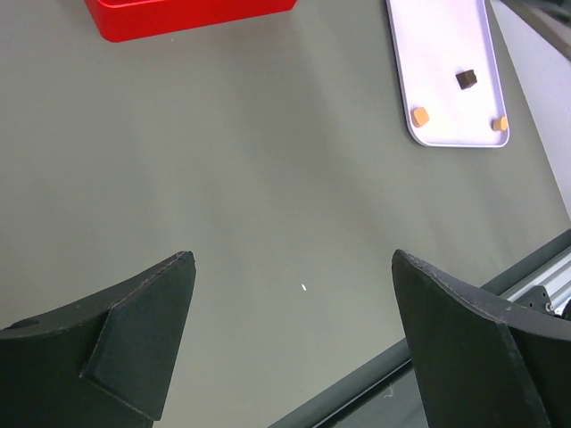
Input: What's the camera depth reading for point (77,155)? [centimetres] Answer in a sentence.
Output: The distance from the camera to point (77,155) is 33.1 centimeters.
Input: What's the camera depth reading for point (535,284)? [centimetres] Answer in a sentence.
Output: The distance from the camera to point (535,284) is 57.5 centimeters.
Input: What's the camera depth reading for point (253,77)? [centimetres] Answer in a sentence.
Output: The distance from the camera to point (253,77) is 42.0 centimeters.
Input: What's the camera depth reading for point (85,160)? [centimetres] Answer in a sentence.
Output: The distance from the camera to point (85,160) is 33.4 centimeters.
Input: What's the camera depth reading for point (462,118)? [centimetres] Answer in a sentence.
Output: The distance from the camera to point (462,118) is 55.9 centimeters.
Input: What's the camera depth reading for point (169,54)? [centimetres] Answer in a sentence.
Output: The distance from the camera to point (169,54) is 38.2 centimeters.
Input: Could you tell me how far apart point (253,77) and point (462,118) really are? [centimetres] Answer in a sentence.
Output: The distance from point (253,77) to point (462,118) is 35.2 centimeters.
